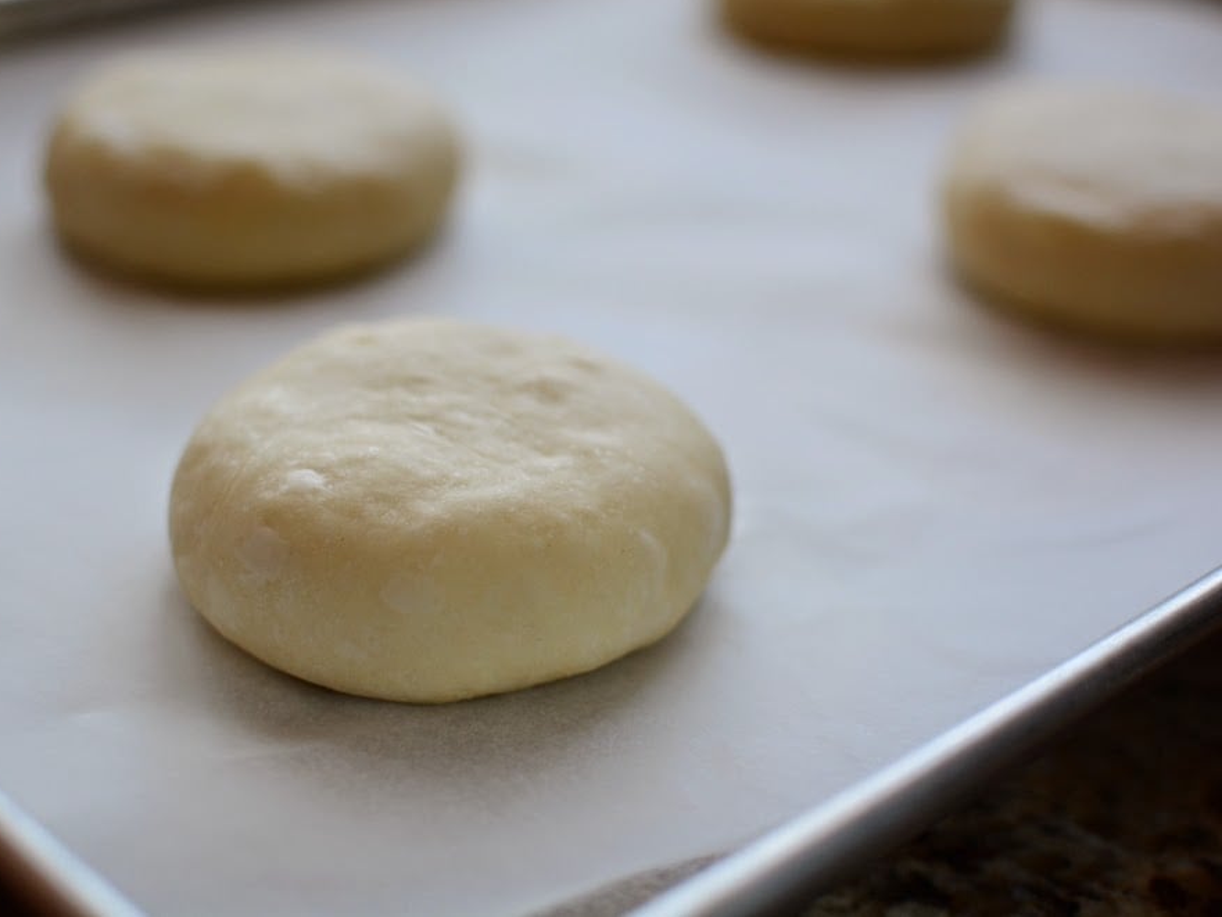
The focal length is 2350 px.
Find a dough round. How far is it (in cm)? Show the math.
Position in the image: (447, 511)
Edge pixels: (169, 519), (728, 502)
Size in the image = √((728 - 169)² + (519 - 502)²) = 559 px
Actual size ≈ 8.5 cm
Distance = focal length · actual size / size in the image = 2350 · 8.5 / 559 = 35.7 cm
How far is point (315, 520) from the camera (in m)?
0.35
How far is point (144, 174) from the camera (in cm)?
46.2
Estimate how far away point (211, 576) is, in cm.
35.7
